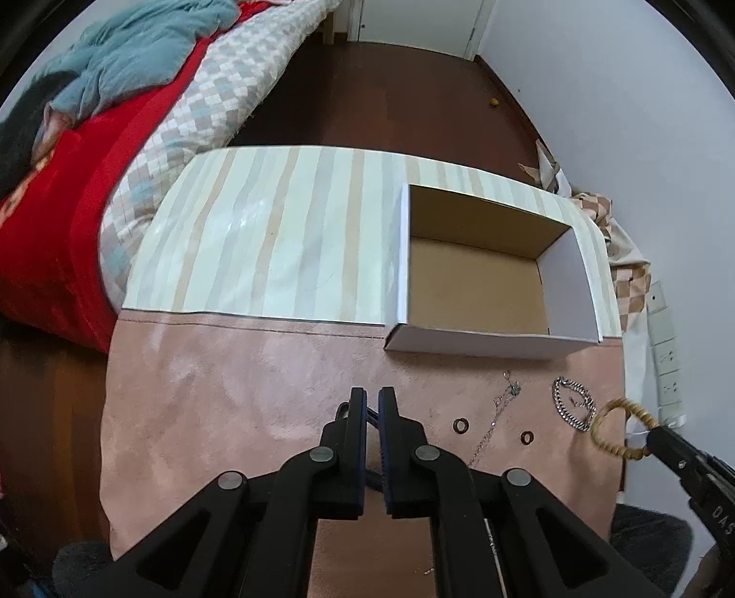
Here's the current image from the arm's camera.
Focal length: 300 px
Prompt: What is the true 3D distance from point x=416, y=466 to point x=332, y=386 (mm)?
Response: Approximately 161 mm

Prompt: what is distance of point x=222, y=489 to the camera
Answer in mm.
Response: Approximately 54 mm

Prompt: Identify whichever of point x=416, y=466 and point x=467, y=135 lies farther from the camera.
Response: Point x=467, y=135

Prompt: Estimate the true distance between point x=204, y=158 and point x=222, y=489. Answer in mm.
Response: Approximately 383 mm

Prompt: Tell me which of point x=572, y=164 and point x=204, y=158 sits nearer to the lens.
Response: Point x=204, y=158

Prompt: What's the camera depth reading for point x=332, y=386 (mm)?
Response: Approximately 221 mm

